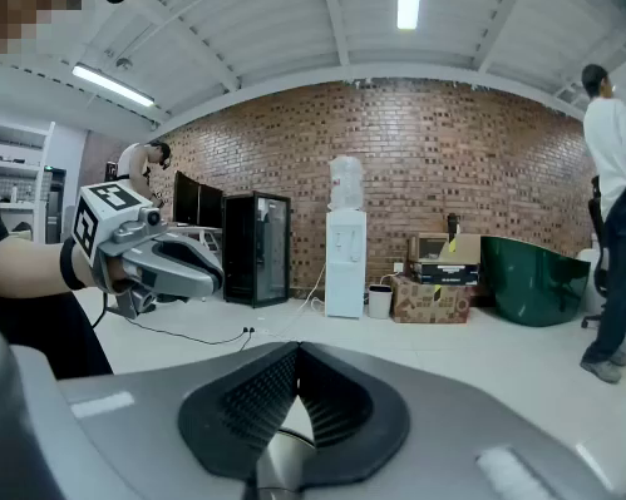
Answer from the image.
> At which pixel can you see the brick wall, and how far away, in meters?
x=464, y=148, 1.5 m
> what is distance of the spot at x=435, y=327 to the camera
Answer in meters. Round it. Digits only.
1.2
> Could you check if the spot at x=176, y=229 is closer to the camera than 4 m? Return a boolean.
True
